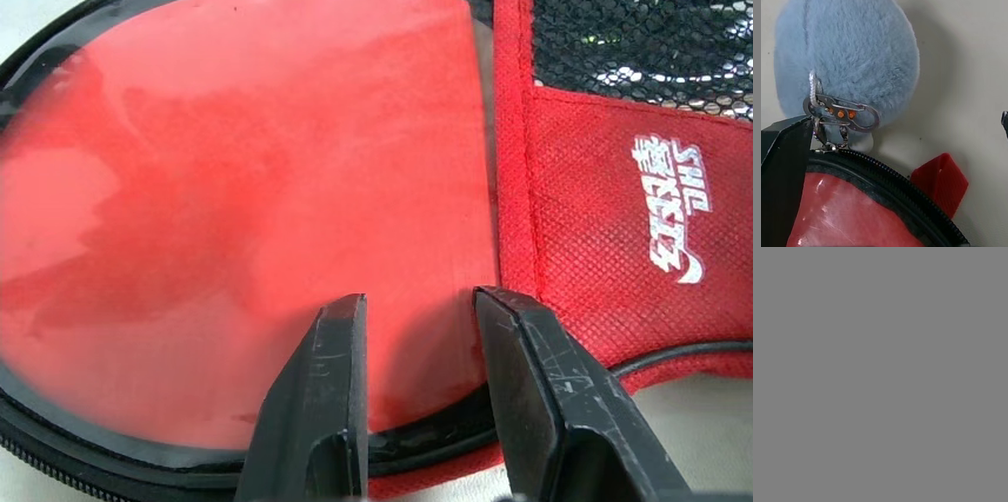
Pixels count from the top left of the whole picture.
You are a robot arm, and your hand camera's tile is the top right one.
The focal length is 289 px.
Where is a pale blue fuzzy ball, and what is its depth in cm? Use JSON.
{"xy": [845, 67], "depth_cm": 11.5}
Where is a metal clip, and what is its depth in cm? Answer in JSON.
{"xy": [841, 111], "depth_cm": 11.8}
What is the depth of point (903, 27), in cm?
12.8
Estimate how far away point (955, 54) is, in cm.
16.4
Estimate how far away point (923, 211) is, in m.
0.119
